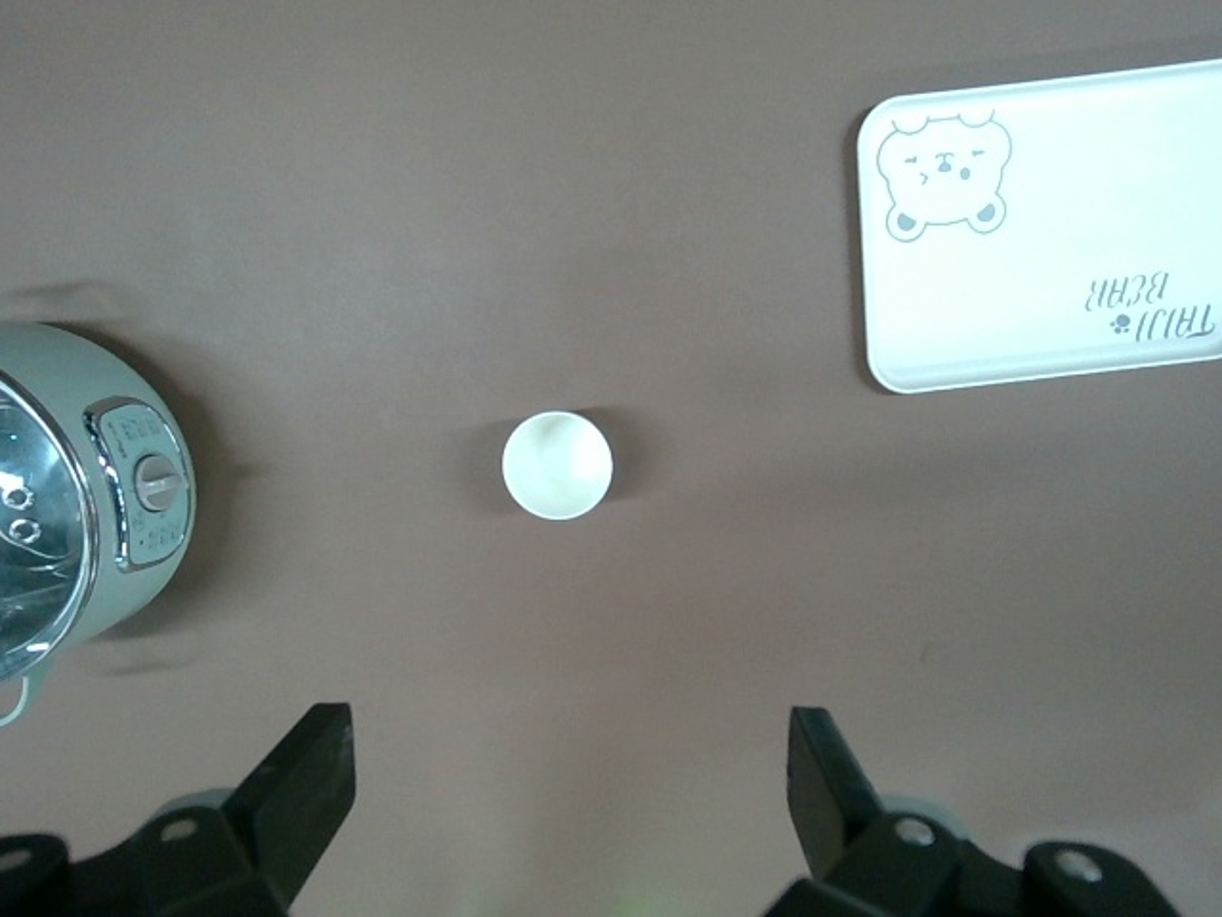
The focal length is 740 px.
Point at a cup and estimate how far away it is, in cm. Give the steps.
Location: (558, 463)
Edges: (557, 411), (557, 520)
Apparent size = 520 − 411 = 109 px
True size ≈ 7.8 cm
Distance from the camera = focal length × true size / apparent size = 740 × 7.8 / 109 = 53.0 cm
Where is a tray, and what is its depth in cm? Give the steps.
Location: (1041, 218)
Edges: (1030, 82), (1062, 375)
Apparent size = √((1062 − 1030)² + (375 − 82)²) = 295 px
True size ≈ 22.3 cm
Distance from the camera = focal length × true size / apparent size = 740 × 22.3 / 295 = 55.9 cm
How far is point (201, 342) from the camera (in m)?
0.582
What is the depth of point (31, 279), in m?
0.571
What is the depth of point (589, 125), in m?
0.555
